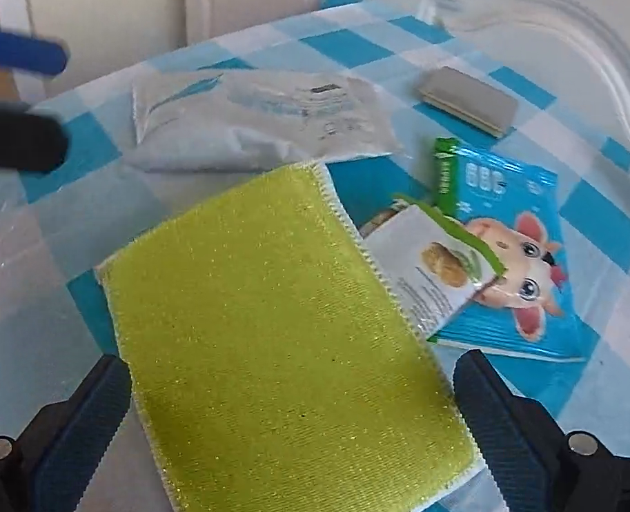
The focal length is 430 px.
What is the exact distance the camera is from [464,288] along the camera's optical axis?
5.69 inches

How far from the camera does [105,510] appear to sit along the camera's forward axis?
103 millimetres

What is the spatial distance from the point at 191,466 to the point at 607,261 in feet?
0.734

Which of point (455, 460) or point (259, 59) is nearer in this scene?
point (455, 460)

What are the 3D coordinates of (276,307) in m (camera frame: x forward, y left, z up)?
(0.122, 0.011, -0.015)

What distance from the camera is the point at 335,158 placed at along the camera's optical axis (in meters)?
0.194

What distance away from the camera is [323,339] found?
117mm

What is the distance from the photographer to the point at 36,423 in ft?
0.236

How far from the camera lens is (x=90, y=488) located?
0.347ft

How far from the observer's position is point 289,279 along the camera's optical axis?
12.5cm

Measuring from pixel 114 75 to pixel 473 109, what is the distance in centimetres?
24.1

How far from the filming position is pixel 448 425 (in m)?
0.106

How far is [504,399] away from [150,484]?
0.342 feet

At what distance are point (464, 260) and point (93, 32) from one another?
779 millimetres

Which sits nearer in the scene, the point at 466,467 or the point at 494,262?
the point at 466,467

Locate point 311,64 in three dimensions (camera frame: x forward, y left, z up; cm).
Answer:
(27.6, 0.2, 13.4)

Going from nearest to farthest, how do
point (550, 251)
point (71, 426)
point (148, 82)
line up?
point (71, 426) → point (550, 251) → point (148, 82)

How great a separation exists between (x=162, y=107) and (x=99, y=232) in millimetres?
69

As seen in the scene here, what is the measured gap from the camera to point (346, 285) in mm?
123

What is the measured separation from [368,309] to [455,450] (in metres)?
0.048

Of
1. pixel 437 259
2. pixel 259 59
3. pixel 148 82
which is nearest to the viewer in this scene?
pixel 437 259

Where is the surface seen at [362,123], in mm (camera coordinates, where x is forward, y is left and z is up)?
(212, -25, 69)

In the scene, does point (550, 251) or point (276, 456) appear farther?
point (550, 251)
